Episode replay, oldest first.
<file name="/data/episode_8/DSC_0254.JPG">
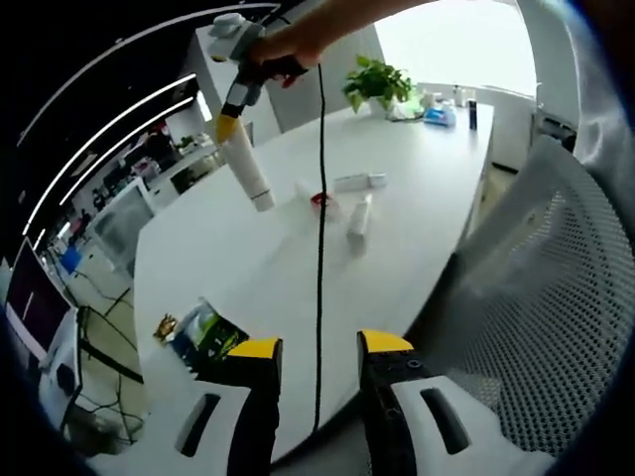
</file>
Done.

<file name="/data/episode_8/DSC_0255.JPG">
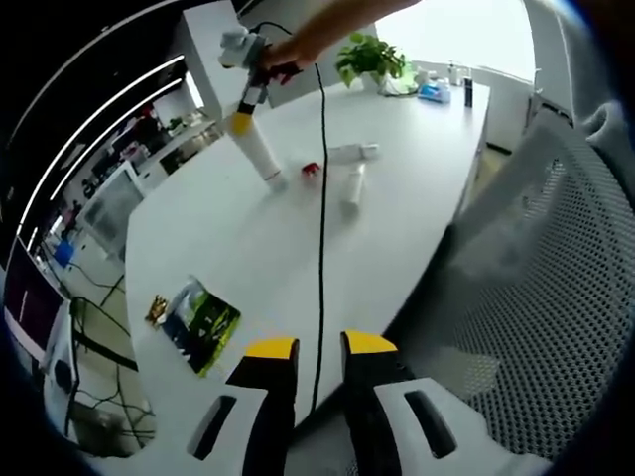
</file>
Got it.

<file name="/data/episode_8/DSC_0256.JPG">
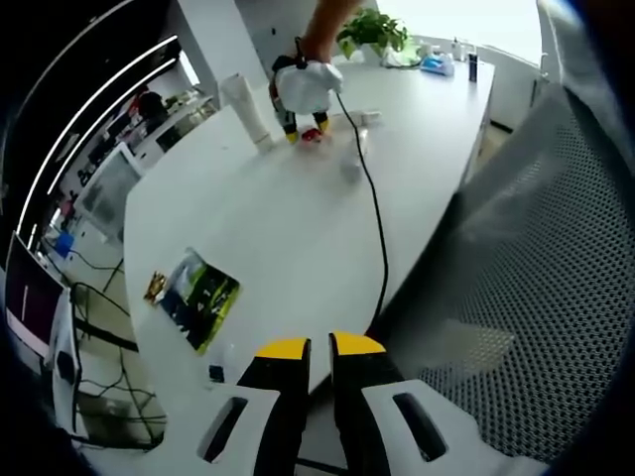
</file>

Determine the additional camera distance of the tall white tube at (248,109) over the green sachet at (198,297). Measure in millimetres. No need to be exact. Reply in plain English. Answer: The tall white tube at (248,109) sits 84 mm further back.
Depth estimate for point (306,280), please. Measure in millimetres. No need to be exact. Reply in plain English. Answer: About 236 mm from the camera.
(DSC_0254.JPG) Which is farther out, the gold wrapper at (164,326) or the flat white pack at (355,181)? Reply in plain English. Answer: The flat white pack is more distant.
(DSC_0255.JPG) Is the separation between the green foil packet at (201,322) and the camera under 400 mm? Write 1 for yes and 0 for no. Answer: 1
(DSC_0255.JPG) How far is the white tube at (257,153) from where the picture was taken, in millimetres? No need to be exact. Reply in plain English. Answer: About 363 mm.
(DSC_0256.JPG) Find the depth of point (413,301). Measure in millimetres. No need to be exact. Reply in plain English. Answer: About 204 mm.
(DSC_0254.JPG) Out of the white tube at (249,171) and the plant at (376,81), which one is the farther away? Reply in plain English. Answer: The plant is further away.
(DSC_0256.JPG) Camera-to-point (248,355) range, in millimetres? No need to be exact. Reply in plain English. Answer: Depth: 200 mm.
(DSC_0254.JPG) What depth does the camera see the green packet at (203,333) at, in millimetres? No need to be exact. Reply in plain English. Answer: 274 mm.
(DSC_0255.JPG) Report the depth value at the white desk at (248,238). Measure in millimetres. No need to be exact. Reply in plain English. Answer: The white desk at (248,238) sits about 352 mm away.
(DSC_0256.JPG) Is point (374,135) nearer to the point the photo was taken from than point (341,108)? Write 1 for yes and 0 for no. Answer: 1
